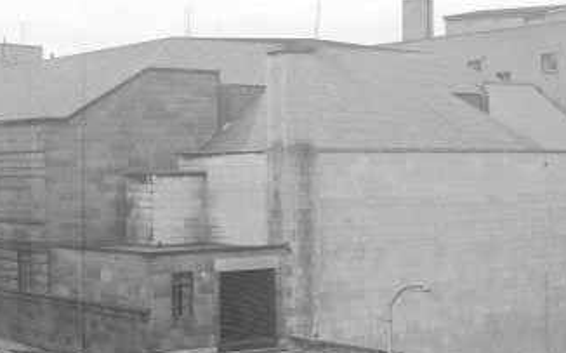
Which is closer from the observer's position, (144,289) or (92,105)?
(144,289)

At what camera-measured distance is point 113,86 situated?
5425 centimetres

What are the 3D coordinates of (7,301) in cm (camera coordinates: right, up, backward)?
(-1305, -595, -5410)

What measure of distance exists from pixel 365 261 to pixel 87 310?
11.9 meters

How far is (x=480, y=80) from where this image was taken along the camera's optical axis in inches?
2697

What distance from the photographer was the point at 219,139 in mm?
53608

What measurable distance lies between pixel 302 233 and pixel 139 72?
1277cm

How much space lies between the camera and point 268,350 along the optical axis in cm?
4578

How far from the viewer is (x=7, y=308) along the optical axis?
178ft

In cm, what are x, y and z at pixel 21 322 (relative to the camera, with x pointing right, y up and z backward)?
(-1214, -679, -5287)

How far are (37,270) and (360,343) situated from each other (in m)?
15.5

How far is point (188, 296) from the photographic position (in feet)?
146

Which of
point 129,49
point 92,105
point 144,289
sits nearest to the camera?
point 144,289

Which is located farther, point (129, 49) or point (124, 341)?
point (129, 49)

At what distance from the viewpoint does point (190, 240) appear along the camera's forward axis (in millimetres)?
50705

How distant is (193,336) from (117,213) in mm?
10325

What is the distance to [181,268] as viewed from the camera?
4438cm

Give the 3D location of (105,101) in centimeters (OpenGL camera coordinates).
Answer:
(-813, 339, -5263)

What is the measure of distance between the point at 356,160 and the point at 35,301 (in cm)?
1612

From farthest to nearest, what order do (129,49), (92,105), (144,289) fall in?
1. (129,49)
2. (92,105)
3. (144,289)

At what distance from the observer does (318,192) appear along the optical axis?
47.0 metres

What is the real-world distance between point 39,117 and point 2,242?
6328 mm

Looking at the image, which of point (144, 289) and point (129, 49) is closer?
point (144, 289)
